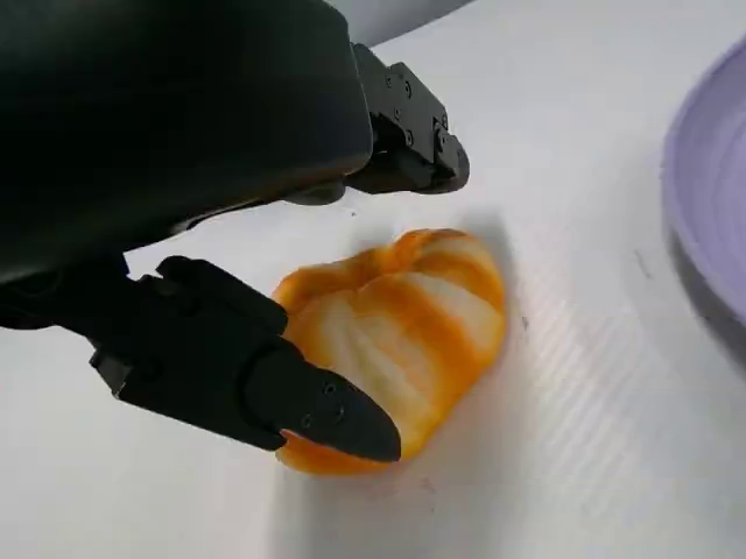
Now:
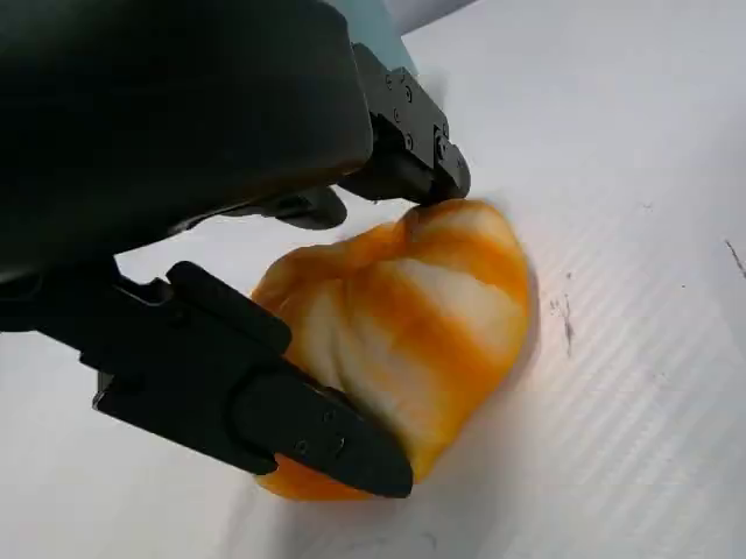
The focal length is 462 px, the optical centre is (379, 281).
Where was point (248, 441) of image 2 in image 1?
on the gripper
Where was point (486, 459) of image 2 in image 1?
[474, 434]
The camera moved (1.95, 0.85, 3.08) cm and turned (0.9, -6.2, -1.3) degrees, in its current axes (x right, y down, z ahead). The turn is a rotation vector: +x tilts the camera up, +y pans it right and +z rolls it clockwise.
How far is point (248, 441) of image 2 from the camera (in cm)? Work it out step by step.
Match in image 1: it moves with the camera, so can't triangulate
Estimated depth ≈ 9.1 cm
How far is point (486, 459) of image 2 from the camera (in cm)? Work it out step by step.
Match in image 1: (474, 434)
Lens distortion: small
Without the rotation = (474, 434) rotated by (-0.9, 6.2, 1.3) degrees = (524, 449)
Shift in x = 524 − 486 = 38 px
Pixels from centre = 524 − 379 = 145 px
Depth = (focal length × move right − pixels from centre × move ahead) / shift = (462 × 1.95 − 145 × 3.08) / 38 = (900.9 − 446.6) / 38 = 454.3 / 38 = 12.0 cm
